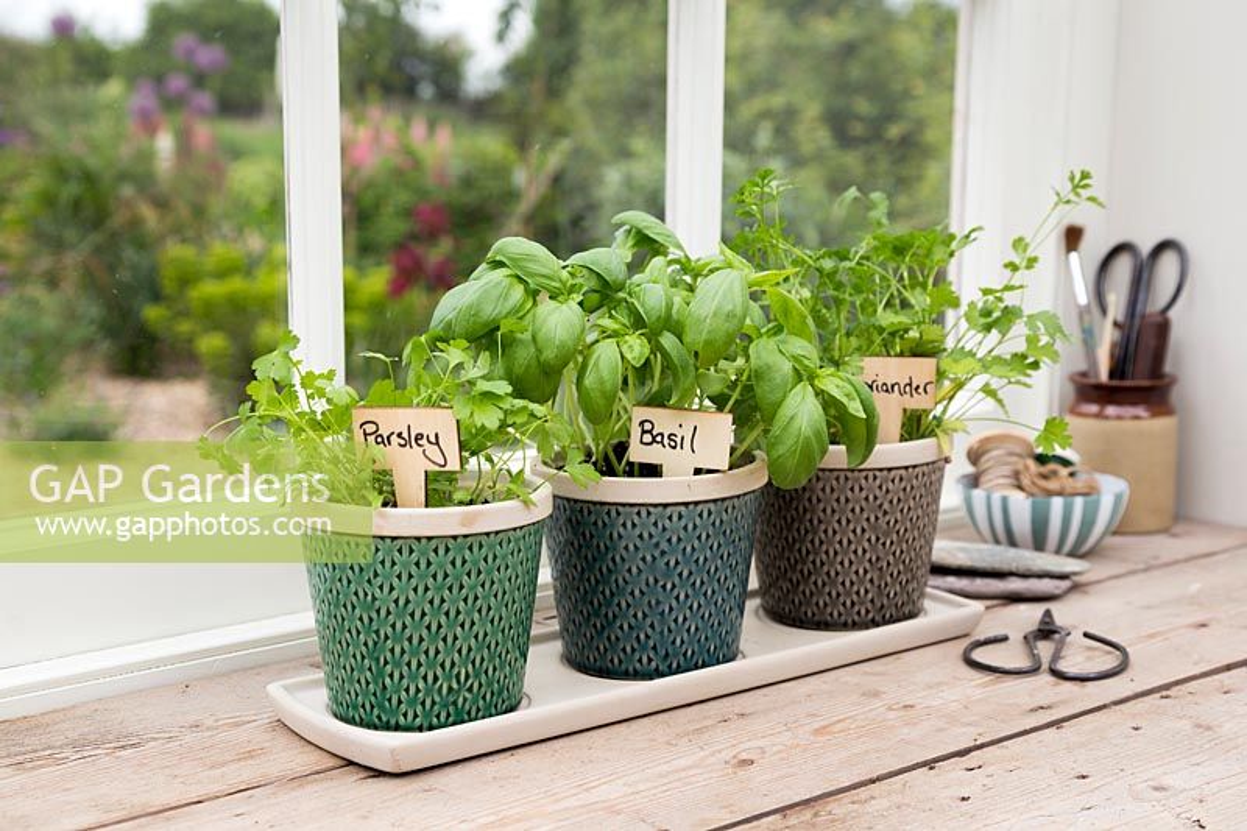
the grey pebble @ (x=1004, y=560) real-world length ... 0.12 m
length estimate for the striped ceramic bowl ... 0.12 m
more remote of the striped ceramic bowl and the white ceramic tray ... The striped ceramic bowl
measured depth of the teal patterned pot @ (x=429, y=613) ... 1.18 m
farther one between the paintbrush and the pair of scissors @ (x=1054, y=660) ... The paintbrush
